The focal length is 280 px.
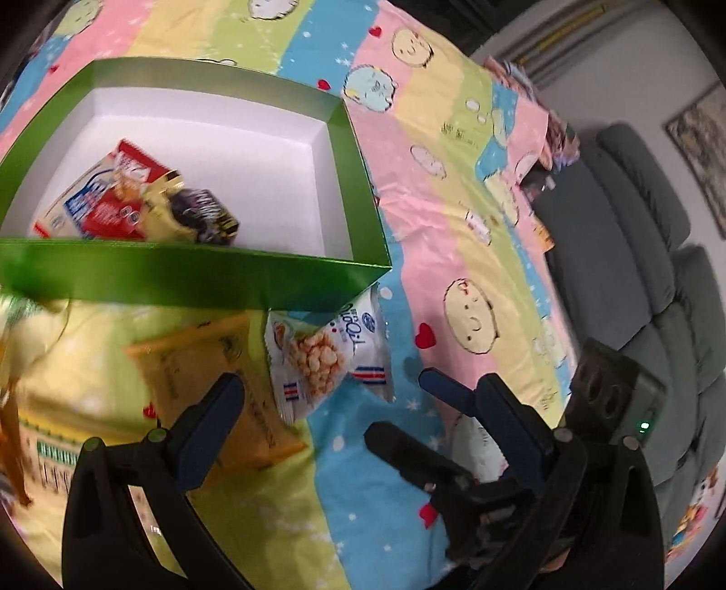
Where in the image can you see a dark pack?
[204,218]

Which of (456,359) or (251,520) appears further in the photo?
(456,359)

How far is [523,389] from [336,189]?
0.330m

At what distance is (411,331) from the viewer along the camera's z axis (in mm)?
245

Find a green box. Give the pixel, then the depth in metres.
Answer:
(359, 191), 0.188 metres

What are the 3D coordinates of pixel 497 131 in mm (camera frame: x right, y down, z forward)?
(316, -390, 518)

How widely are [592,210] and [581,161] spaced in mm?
219

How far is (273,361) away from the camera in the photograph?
163 millimetres

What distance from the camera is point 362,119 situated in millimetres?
370

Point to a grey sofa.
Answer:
(635, 254)

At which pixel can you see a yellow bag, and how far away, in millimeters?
(189, 367), 117 millimeters

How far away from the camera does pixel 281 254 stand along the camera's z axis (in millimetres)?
120

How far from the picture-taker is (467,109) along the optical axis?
0.476 metres

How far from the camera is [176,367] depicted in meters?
0.114

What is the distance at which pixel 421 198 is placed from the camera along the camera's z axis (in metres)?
0.349

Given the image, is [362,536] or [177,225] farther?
[362,536]

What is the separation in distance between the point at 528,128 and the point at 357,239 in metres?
0.734

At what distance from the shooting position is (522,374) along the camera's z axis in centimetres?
32.8

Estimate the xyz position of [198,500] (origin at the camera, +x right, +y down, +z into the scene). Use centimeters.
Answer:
(-9.3, 11.5, 10.4)

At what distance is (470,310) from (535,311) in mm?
242

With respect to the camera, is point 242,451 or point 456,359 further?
point 456,359
